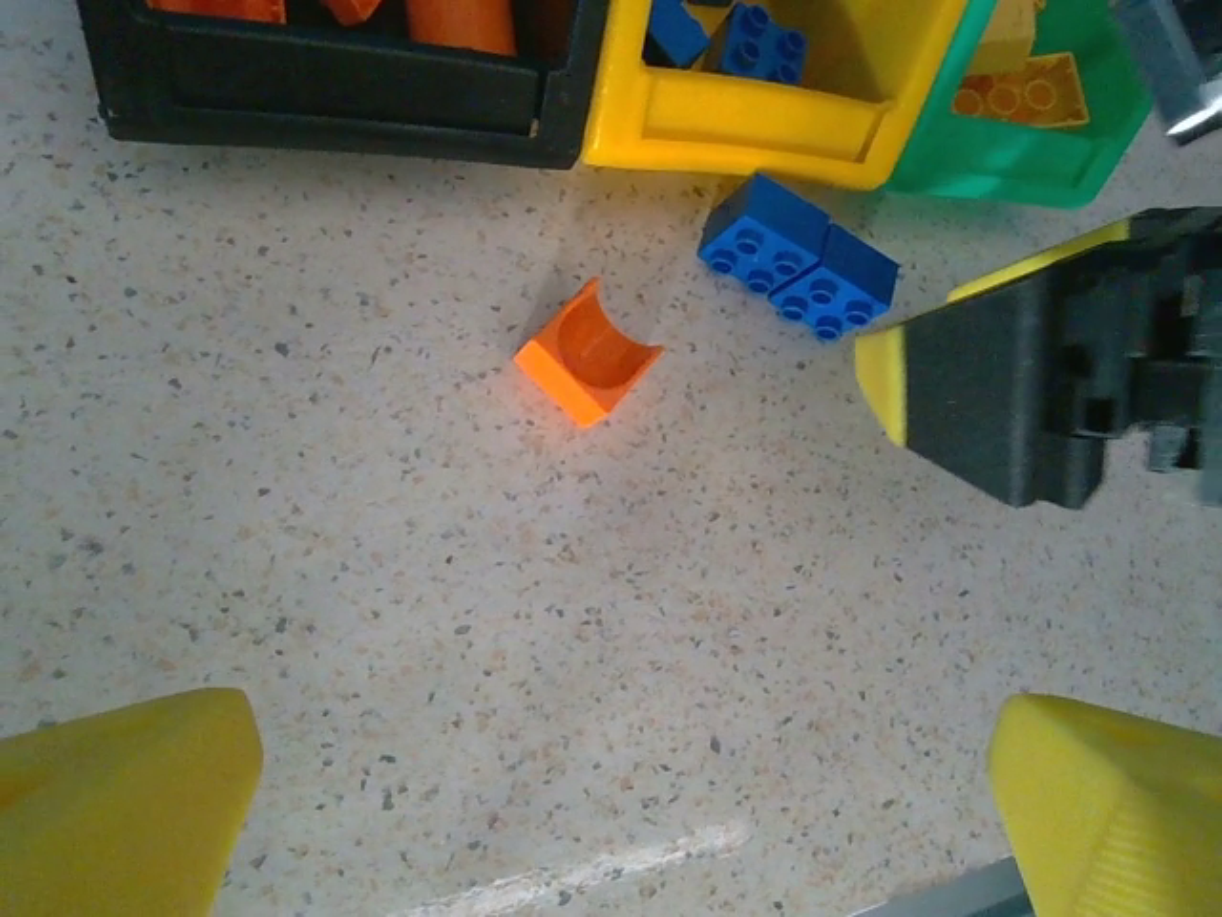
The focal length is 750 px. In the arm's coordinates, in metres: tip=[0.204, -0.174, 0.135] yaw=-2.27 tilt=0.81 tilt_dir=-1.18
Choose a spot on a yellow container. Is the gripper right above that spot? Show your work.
Yellow container: pixel (764, 125)
Where the gripper would land: (424, 674)
Offset right in the picture ≈ 0.088 m
Offset up in the picture ≈ 0.169 m
Picture right, in the arm's axes = (cos(yaw), sin(yaw)) = (cos(-2.27), sin(-2.27)) = (-0.644, -0.765)
Picture up, in the arm's axes = (-sin(yaw), cos(yaw)) = (0.765, -0.644)
Move = offset right * picture right + offset up * picture up = 0.088 * (-0.644, -0.765) + 0.169 * (0.765, -0.644) = (0.073, -0.176) m
New position = tip + move = (0.204, -0.174) + (0.073, -0.176) = (0.277, -0.350) m
Distance to move = sqrt(0.073^2 + (-0.176)^2) = 0.191 m
Lined up (within 0.02 m)? 0.191 >= 0.02, so no
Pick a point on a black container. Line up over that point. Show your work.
Black container: pixel (325, 96)
Where the gripper would land: (424, 674)
Offset right in the picture ≈ -0.041 m
Offset up in the picture ≈ 0.142 m
Picture right, in the arm's axes = (cos(yaw), sin(yaw)) = (cos(-2.27), sin(-2.27)) = (-0.644, -0.765)
Picture up, in the arm's axes = (-sin(yaw), cos(yaw)) = (0.765, -0.644)
Move = offset right * picture right + offset up * picture up = -0.041 * (-0.644, -0.765) + 0.142 * (0.765, -0.644) = (0.135, -0.060) m
New position = tip + move = (0.204, -0.174) + (0.135, -0.060) = (0.339, -0.234) m
Distance to move = sqrt(0.135^2 + (-0.060)^2) = 0.148 m
Lined up already (within 0.02 m)? 0.148 >= 0.02, so no
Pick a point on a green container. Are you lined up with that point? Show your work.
Green container: pixel (1012, 163)
Where the gripper would land: (424, 674)
Offset right in the picture ≈ 0.206 m
Offset up in the picture ≈ 0.190 m
Picture right, in the arm's axes = (cos(yaw), sin(yaw)) = (cos(-2.27), sin(-2.27)) = (-0.644, -0.765)
Picture up, in the arm's axes = (-sin(yaw), cos(yaw)) = (0.765, -0.644)
Move = offset right * picture right + offset up * picture up = 0.206 * (-0.644, -0.765) + 0.190 * (0.765, -0.644) = (0.013, -0.280) m
New position = tip + move = (0.204, -0.174) + (0.013, -0.280) = (0.217, -0.454) m
Distance to move = sqrt(0.013^2 + (-0.280)^2) = 0.280 m
Lined up (within 0.02 m)? 0.280 >= 0.02, so no
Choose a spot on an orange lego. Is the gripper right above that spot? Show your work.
Orange lego: pixel (589, 352)
Where the gripper would land: (424, 674)
Offset right in the picture ≈ 0.042 m
Offset up in the picture ≈ 0.095 m
Picture right, in the arm's axes = (cos(yaw), sin(yaw)) = (cos(-2.27), sin(-2.27)) = (-0.644, -0.765)
Picture up, in the arm's axes = (-sin(yaw), cos(yaw)) = (0.765, -0.644)
Move = offset right * picture right + offset up * picture up = 0.042 * (-0.644, -0.765) + 0.095 * (0.765, -0.644) = (0.046, -0.093) m
New position = tip + move = (0.204, -0.174) + (0.046, -0.093) = (0.250, -0.267) m
Distance to move = sqrt(0.046^2 + (-0.093)^2) = 0.104 m
Lined up (within 0.02 m)? 0.104 >= 0.02, so no
